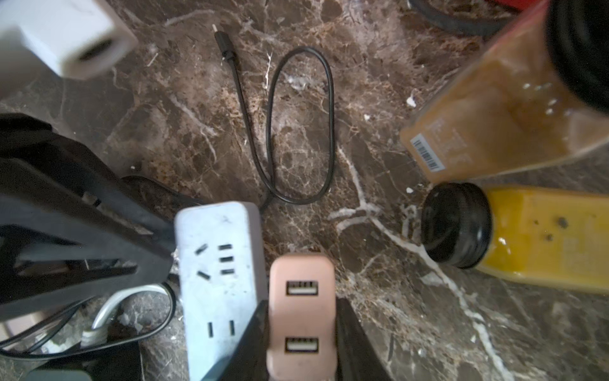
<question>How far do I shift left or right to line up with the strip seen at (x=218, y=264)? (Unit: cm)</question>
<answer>4.9 cm to the left</answer>
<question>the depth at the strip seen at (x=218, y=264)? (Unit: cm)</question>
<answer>12.1 cm</answer>
